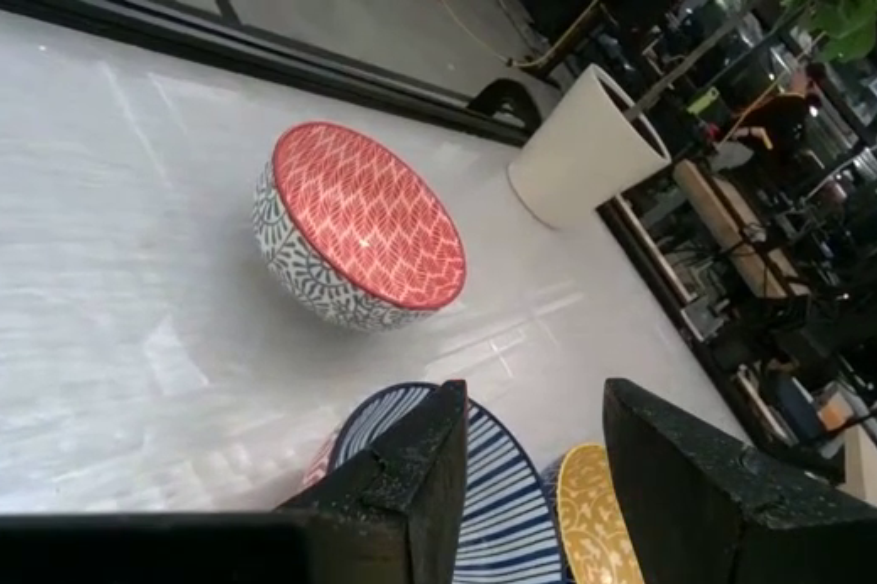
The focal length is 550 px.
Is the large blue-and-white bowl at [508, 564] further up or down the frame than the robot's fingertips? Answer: Down.
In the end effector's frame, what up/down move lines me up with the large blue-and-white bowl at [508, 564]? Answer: 13.5 centimetres down.
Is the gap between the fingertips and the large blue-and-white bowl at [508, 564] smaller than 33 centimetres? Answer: Yes.
